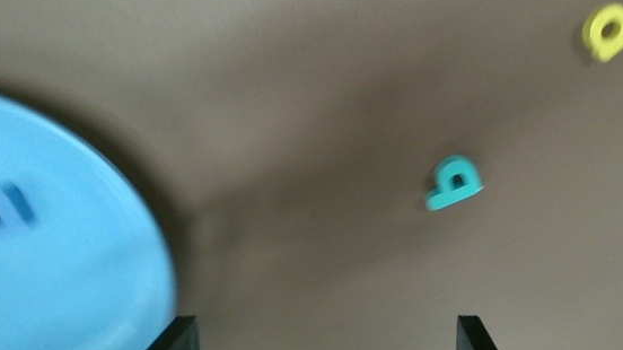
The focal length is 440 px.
**Give the horizontal offset in the image from the fingertips to the blue plate seen at <84, 278>. I need it in inches. Format: JSON Use signs: + is right.**
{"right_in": -5.5}

**Tell me the along-axis distance from the gripper's tips to the blue plate seen at <84, 278>. I need it in inches. Format: JSON**
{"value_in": 2.9}

